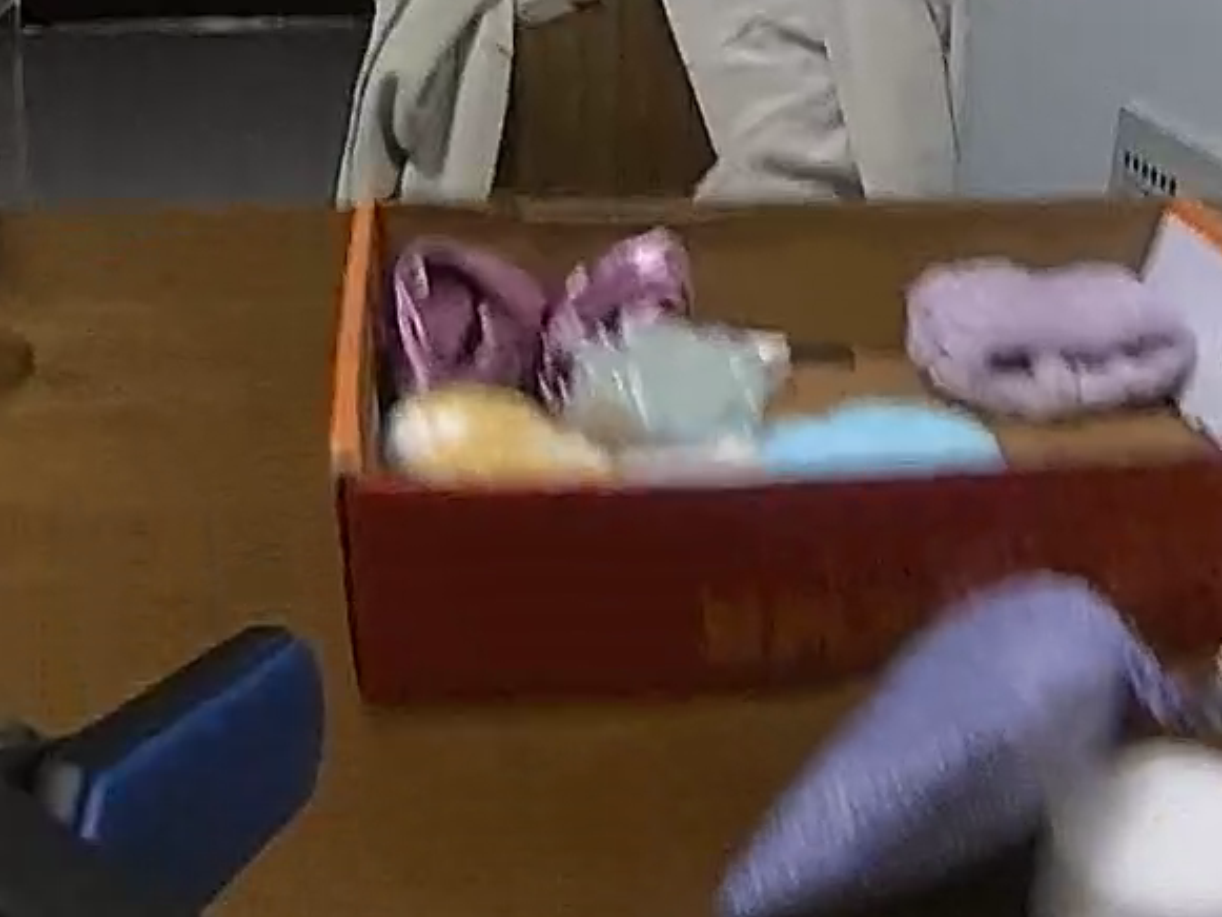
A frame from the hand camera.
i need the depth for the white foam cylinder The range from the camera to the white foam cylinder is 29.9 cm.
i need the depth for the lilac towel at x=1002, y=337 The range from the camera to the lilac towel at x=1002, y=337 is 57.4 cm.
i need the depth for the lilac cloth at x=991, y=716 The range from the camera to the lilac cloth at x=991, y=716 is 29.7 cm.
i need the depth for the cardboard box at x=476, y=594 The range from the camera to the cardboard box at x=476, y=594 is 37.0 cm.
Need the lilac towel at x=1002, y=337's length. Taking its longest dimension, the lilac towel at x=1002, y=337 measures about 11.1 cm.
